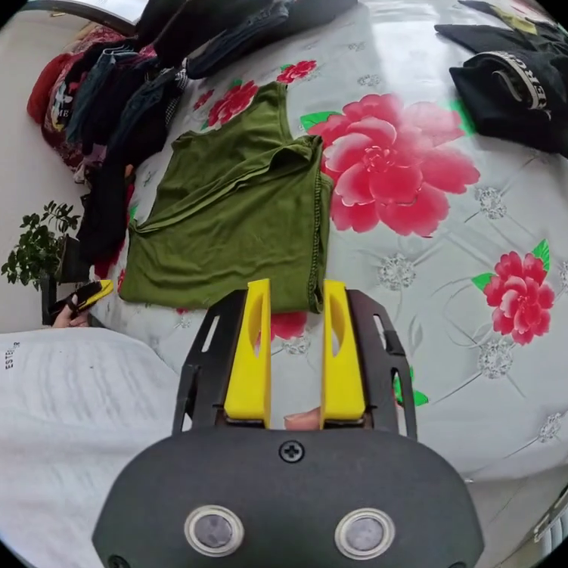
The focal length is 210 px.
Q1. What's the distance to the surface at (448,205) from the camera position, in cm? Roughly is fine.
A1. 19 cm

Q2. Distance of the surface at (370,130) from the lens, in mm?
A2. 246 mm

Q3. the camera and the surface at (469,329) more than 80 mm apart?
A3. Yes

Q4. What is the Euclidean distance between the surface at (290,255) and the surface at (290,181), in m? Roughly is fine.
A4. 0.11 m

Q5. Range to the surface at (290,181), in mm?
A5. 297 mm

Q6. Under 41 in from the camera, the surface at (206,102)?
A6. Yes

